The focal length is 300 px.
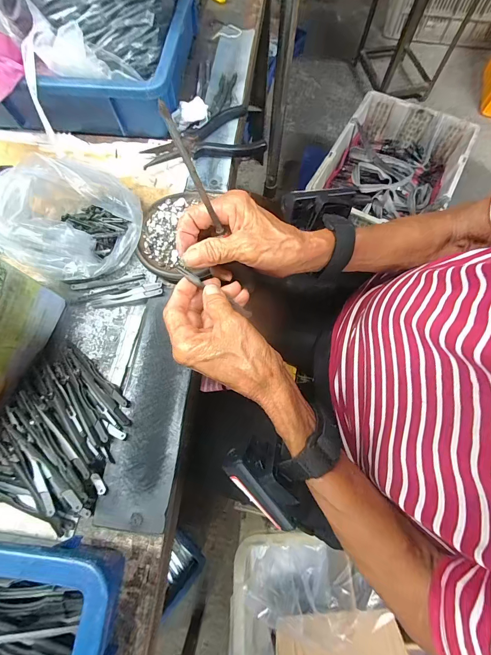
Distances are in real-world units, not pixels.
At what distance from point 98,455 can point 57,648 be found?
110 mm

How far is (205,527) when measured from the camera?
801 mm

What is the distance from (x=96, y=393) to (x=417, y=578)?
11.26 inches

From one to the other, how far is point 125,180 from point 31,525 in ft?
1.239

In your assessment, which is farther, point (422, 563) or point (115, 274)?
point (115, 274)

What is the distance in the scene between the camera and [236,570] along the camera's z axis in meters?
0.484

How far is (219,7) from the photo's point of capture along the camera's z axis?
50.3 cm

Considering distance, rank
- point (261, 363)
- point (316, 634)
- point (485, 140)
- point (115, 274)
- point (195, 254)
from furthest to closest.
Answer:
point (485, 140)
point (316, 634)
point (115, 274)
point (195, 254)
point (261, 363)

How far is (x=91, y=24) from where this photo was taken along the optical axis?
337 mm

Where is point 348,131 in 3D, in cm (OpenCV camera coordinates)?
(30.9, -59.2, 90.1)

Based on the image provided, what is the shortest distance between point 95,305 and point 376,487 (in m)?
0.313

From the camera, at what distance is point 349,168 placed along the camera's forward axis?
100.6 centimetres

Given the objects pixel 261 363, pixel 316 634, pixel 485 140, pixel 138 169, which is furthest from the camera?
pixel 485 140

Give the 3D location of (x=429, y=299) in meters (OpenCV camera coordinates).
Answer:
(0.152, -0.024, 0.255)

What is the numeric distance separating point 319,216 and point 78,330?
26.9 cm

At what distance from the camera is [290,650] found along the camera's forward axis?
539 mm

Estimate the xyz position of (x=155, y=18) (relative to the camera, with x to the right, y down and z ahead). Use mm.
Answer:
(-111, -376, 353)

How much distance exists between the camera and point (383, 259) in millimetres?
304

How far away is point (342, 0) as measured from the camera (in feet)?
5.394

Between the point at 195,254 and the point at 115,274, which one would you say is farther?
the point at 115,274

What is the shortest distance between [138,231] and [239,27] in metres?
0.423

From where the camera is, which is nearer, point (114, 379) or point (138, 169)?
point (114, 379)

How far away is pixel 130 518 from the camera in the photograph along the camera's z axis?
0.796 feet
